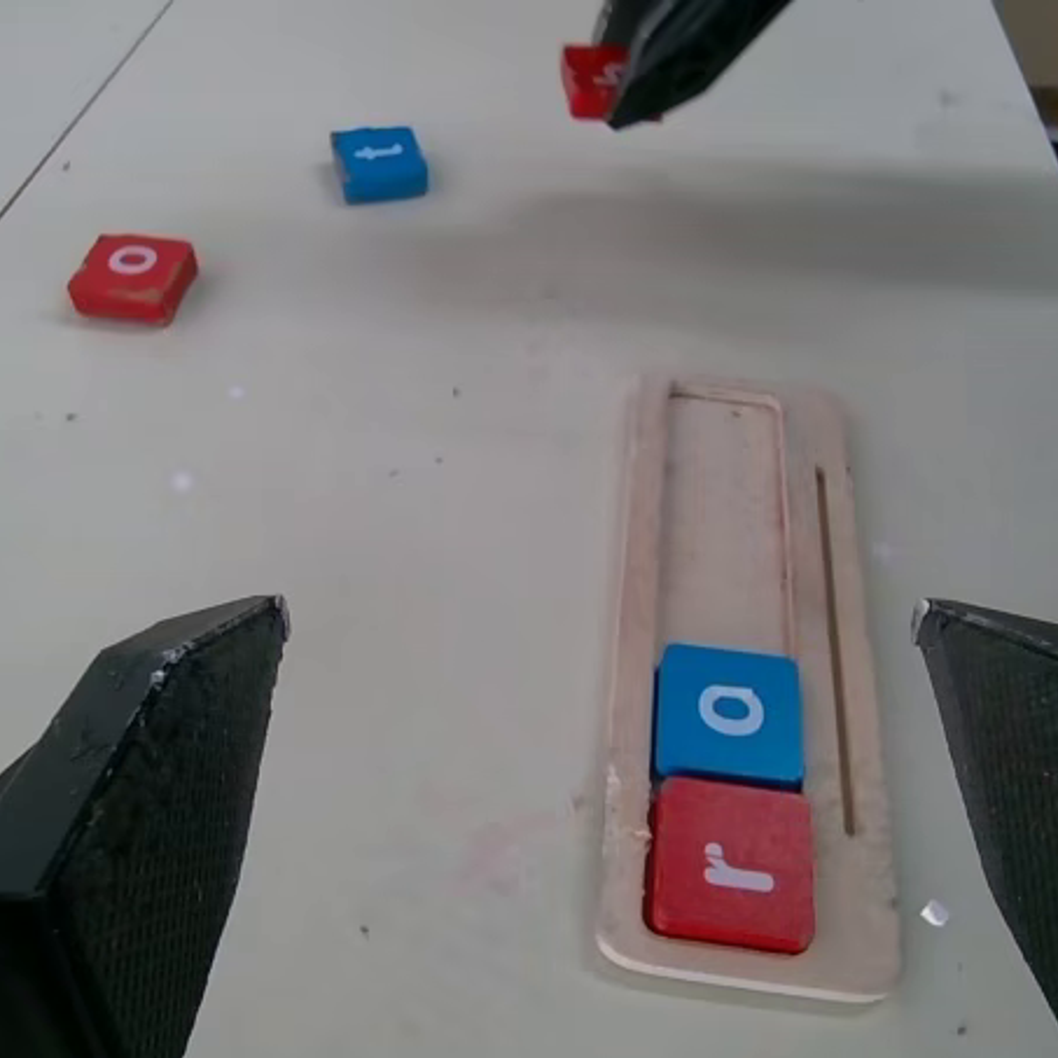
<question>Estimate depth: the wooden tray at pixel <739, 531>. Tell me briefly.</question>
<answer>Looks like 23.6cm.</answer>
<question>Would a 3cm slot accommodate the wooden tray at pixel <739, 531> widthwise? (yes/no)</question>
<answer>no</answer>
